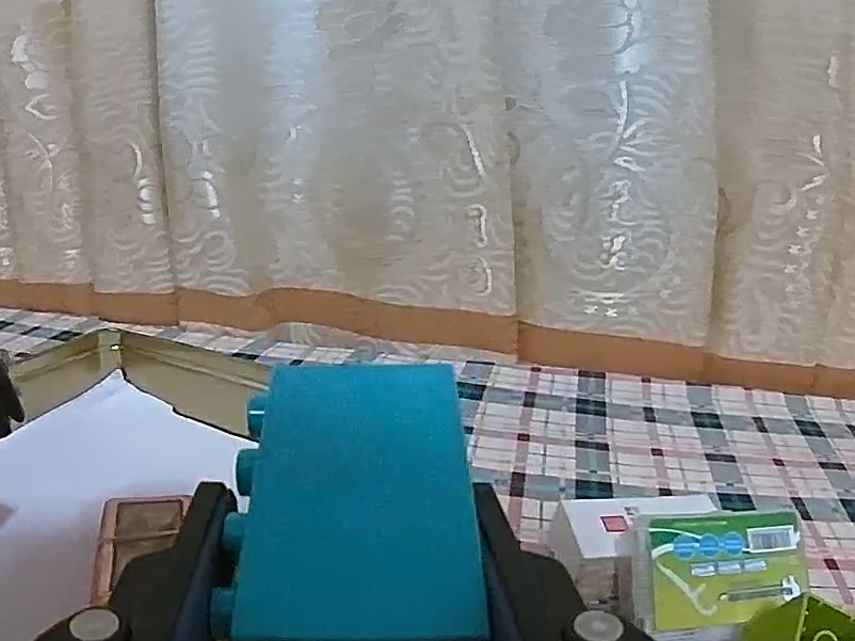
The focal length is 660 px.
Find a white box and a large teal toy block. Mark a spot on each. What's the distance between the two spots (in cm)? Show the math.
White box: at (589, 525), depth ≈ 25.2 cm
Large teal toy block: at (358, 537), depth ≈ 9.8 cm
Gap in the image plane ≈ 11.3 cm
Depth gap = 25.2 - 9.8 = 15.4 cm
Distance = √(gap in the image plane² + depth gap²) = √(11.3² + 15.4²) = 19.1 cm
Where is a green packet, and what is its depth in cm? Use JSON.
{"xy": [722, 569], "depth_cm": 20.1}
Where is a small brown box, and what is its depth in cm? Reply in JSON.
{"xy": [147, 525], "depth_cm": 25.4}
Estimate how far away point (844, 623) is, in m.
0.152
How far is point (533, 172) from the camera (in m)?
0.445
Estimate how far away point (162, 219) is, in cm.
53.1
